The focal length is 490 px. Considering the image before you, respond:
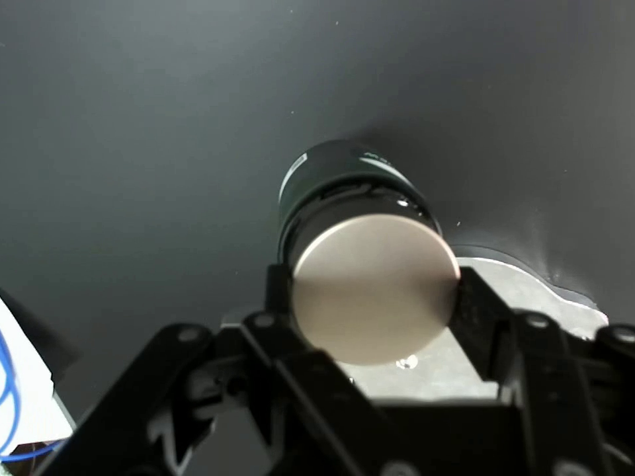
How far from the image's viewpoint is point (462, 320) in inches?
6.11

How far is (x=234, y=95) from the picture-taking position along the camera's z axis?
1.025 ft

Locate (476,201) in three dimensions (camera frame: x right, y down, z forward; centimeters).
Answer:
(10.2, -2.3, 32.2)

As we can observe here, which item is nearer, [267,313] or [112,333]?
[267,313]

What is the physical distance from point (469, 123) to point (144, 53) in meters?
0.210

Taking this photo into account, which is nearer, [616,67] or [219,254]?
[616,67]

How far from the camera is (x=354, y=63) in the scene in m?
0.298

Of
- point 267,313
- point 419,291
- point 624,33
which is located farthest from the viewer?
point 624,33

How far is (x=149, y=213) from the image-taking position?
1.143 feet

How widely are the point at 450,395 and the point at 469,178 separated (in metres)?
0.156

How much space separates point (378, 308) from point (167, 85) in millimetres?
231

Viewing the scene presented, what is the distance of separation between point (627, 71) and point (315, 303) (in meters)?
0.251

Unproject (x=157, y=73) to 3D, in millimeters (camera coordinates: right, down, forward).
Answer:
(-105, -108, 311)

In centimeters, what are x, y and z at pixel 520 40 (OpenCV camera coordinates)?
(11.6, -11.3, 28.8)

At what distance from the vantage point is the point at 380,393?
0.359 metres

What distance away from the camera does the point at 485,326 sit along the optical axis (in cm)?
13.9

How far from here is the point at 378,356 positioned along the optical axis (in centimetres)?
16.6

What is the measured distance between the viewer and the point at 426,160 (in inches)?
12.40

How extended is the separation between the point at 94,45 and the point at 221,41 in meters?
0.084

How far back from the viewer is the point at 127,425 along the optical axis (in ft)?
0.276

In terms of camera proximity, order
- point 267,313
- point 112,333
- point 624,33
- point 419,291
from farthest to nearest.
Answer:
point 112,333 > point 624,33 > point 419,291 > point 267,313

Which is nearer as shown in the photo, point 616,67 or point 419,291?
point 419,291

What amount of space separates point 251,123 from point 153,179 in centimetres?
8.3
